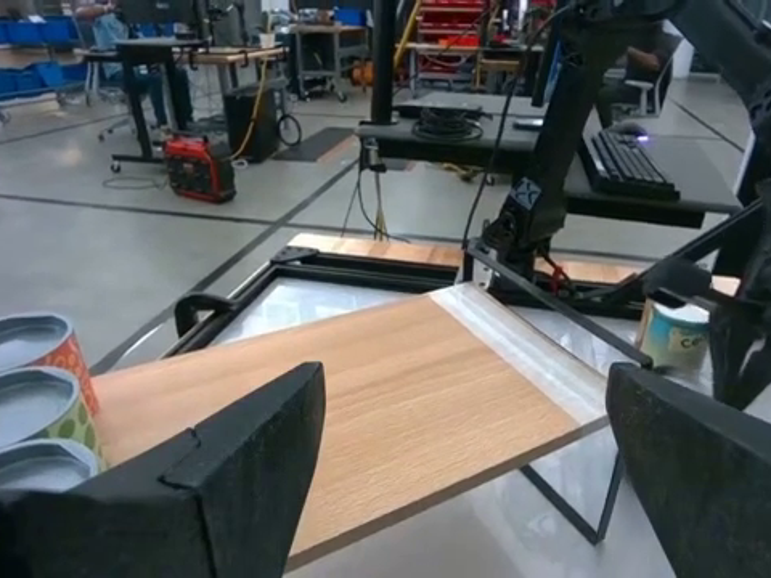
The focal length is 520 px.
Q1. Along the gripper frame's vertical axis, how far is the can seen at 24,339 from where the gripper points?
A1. Down: 7.3 cm.

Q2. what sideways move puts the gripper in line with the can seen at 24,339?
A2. Left: 24.3 cm.

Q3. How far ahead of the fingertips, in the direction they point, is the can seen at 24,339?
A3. 17.8 cm.

